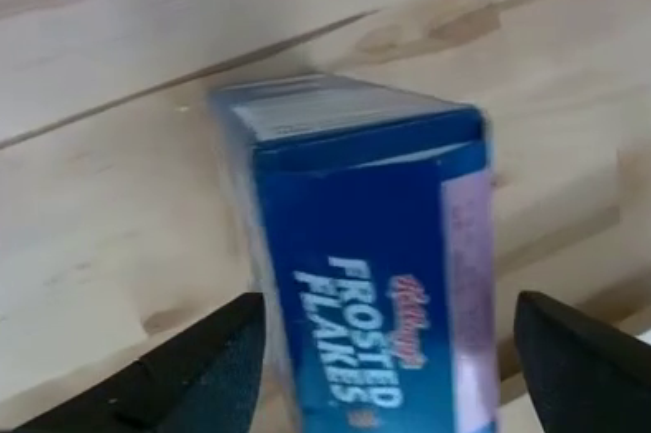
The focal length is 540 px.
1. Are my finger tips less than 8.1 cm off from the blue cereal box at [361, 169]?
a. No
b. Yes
b. Yes
